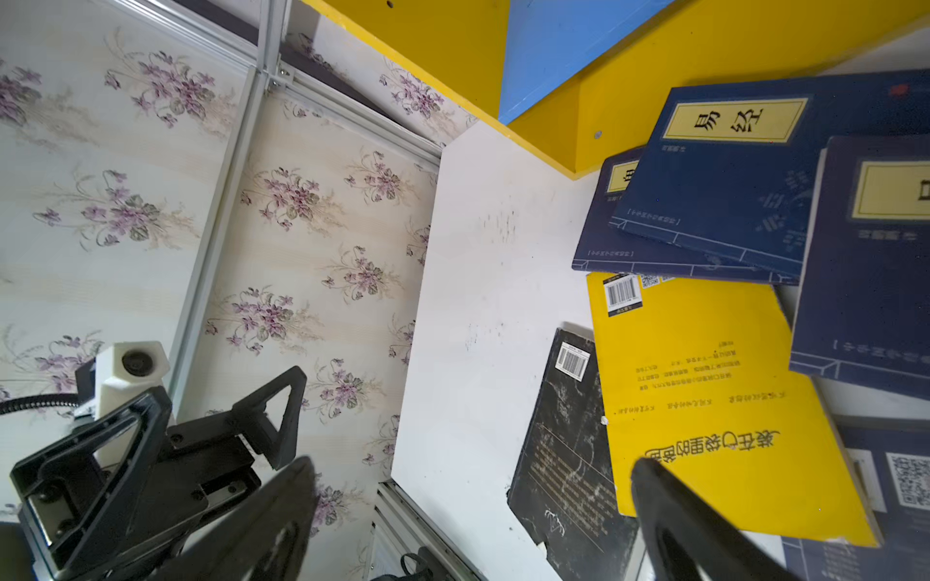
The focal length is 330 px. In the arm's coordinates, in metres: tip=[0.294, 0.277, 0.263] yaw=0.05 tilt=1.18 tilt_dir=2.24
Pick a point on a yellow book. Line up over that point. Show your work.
Yellow book: at (708, 406)
Where the gripper would land: (740, 445)
Offset right in the picture: about -0.014 m
Offset up in the picture: about 0.025 m
Picture right, in the arm's axes = (cos(yaw), sin(yaw)) = (cos(0.05), sin(0.05)) = (0.999, 0.050)
Picture up, in the arm's axes = (-sin(yaw), cos(yaw)) = (-0.050, 0.999)
Move = offset right * picture right + offset up * picture up = -0.014 * (0.999, 0.050) + 0.025 * (-0.050, 0.999) = (-0.015, 0.024) m
Target = tip + move = (0.294, 0.277) + (-0.015, 0.024) = (0.279, 0.301) m
Distance to move = sqrt((-0.015)^2 + 0.024^2) = 0.028 m
Lined up before the move (within 0.02 m)? 0.028 >= 0.02, so no
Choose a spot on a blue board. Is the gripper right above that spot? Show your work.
Blue board: at (560, 33)
Where the gripper would land: (740, 445)
Offset right in the picture: about -0.016 m
Offset up in the picture: about 0.314 m
Picture right, in the arm's axes = (cos(yaw), sin(yaw)) = (cos(0.05), sin(0.05)) = (0.999, 0.050)
Picture up, in the arm's axes = (-sin(yaw), cos(yaw)) = (-0.050, 0.999)
Move = offset right * picture right + offset up * picture up = -0.016 * (0.999, 0.050) + 0.314 * (-0.050, 0.999) = (-0.032, 0.313) m
Target = tip + move = (0.294, 0.277) + (-0.032, 0.313) = (0.262, 0.590) m
Distance to move = sqrt((-0.032)^2 + 0.313^2) = 0.315 m
Lined up (within 0.02 m)? 0.315 >= 0.02, so no
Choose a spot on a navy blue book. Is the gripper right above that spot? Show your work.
Navy blue book: at (718, 194)
Where the gripper would land: (740, 445)
Offset right in the picture: about 0.031 m (measured in the arm's xy plane; from this camera angle, the point appears left of the landing spot)
Offset up in the picture: about 0.173 m
Picture right, in the arm's axes = (cos(yaw), sin(yaw)) = (cos(0.05), sin(0.05)) = (0.999, 0.050)
Picture up, in the arm's axes = (-sin(yaw), cos(yaw)) = (-0.050, 0.999)
Move = offset right * picture right + offset up * picture up = 0.031 * (0.999, 0.050) + 0.173 * (-0.050, 0.999) = (0.022, 0.174) m
Target = tip + move = (0.294, 0.277) + (0.022, 0.174) = (0.316, 0.451) m
Distance to move = sqrt(0.022^2 + 0.174^2) = 0.175 m
Lined up (within 0.02 m)? 0.175 >= 0.02, so no
